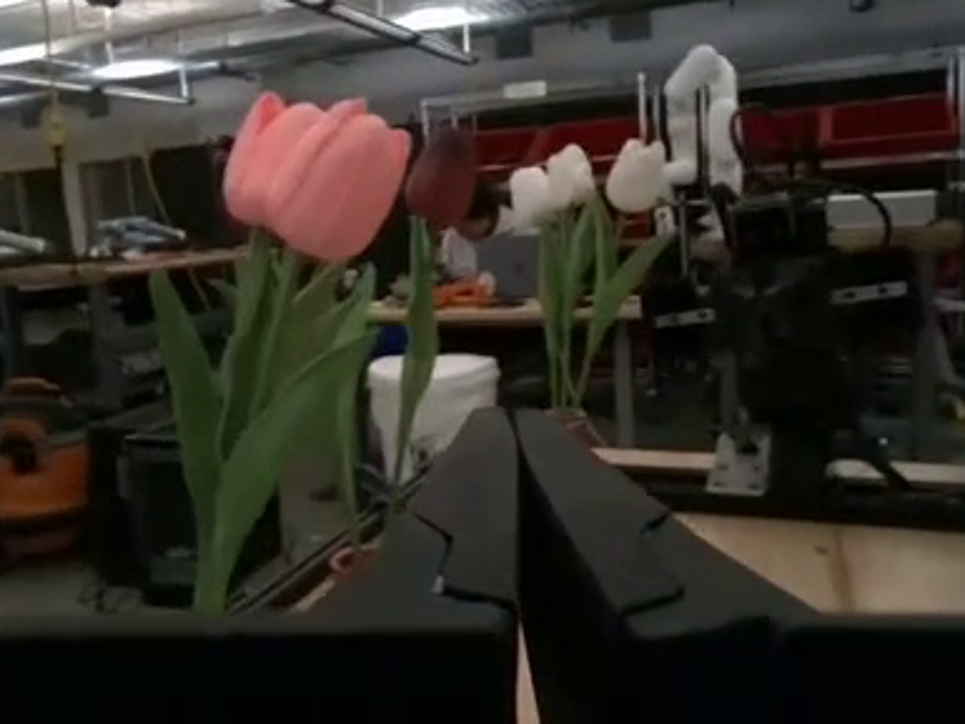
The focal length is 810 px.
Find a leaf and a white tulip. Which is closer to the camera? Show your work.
Leaf: pixel (271, 439), depth ≈ 24.5 cm
White tulip: pixel (637, 169), depth ≈ 53.6 cm
Compare the depths: 24.5 < 53.6
Closer to the camera: leaf
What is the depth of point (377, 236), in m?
0.26
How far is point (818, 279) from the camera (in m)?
0.57
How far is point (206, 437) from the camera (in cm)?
25.7
